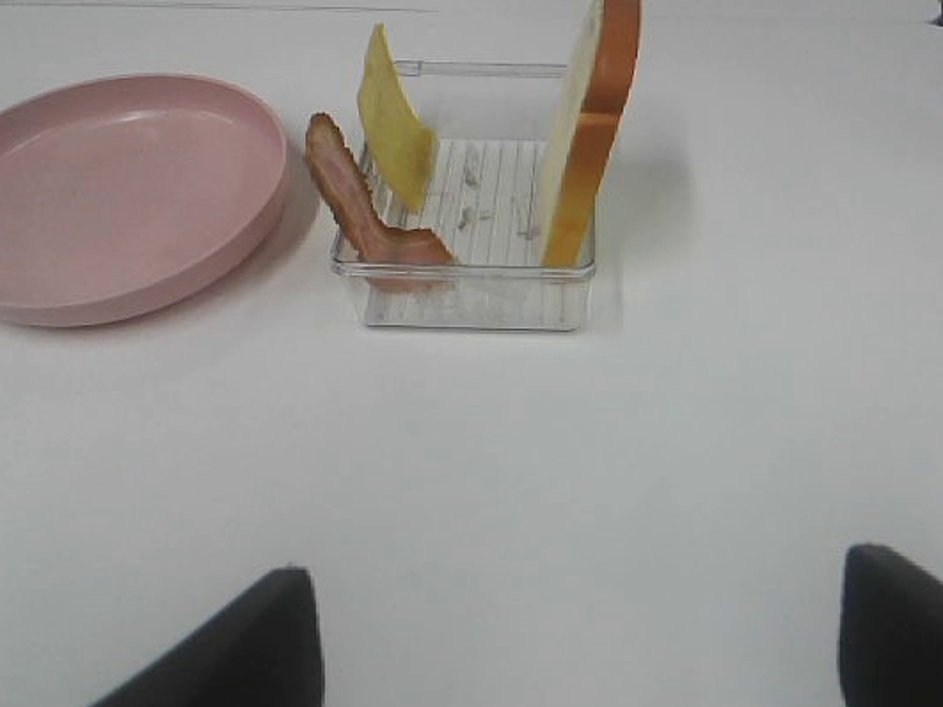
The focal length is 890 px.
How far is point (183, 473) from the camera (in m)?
0.416
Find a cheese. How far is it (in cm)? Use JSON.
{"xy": [402, 144], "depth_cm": 53.4}
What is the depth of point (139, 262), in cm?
50.0
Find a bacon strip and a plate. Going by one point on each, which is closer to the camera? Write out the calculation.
Bacon strip: at (382, 242), depth: about 45.7 cm
Plate: at (142, 183), depth: about 54.4 cm
Comparison: 45.7 < 54.4
Closer to the camera: bacon strip
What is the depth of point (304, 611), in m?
0.113
